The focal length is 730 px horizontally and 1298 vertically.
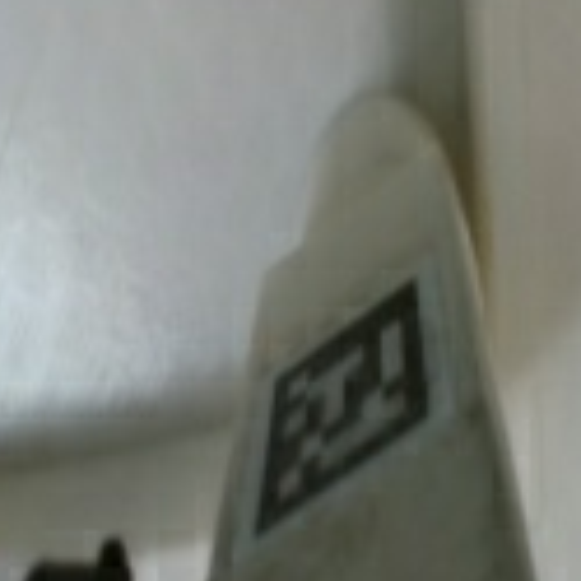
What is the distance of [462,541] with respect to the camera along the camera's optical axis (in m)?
0.063

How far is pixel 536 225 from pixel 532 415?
0.020m

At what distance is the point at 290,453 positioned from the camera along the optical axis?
0.274 ft

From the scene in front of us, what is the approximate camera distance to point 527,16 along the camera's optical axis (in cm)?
11.0

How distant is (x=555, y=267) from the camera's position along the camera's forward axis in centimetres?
11.8

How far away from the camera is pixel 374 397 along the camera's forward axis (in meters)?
0.081

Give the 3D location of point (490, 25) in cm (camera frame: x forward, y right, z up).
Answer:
(11.1, 3.1, 2.3)

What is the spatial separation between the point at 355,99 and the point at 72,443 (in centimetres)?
7.2

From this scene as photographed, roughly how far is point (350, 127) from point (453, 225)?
0.148 feet

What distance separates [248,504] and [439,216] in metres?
0.036

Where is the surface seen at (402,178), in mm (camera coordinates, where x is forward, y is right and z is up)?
(111, 17, 10)

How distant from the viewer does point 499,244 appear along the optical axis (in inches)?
4.66

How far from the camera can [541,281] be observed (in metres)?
0.119

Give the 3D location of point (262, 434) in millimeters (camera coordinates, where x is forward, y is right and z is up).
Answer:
(89, -3, -10)

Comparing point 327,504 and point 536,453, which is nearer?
point 327,504

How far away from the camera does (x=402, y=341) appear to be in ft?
0.281

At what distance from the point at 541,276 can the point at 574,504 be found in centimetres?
2.6

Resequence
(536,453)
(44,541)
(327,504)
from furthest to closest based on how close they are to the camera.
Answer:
1. (44,541)
2. (536,453)
3. (327,504)

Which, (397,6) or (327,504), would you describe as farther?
(397,6)

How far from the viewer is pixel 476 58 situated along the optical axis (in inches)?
4.72

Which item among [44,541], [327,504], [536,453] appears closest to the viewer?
[327,504]

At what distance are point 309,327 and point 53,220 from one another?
7.3cm

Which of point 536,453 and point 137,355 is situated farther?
point 137,355
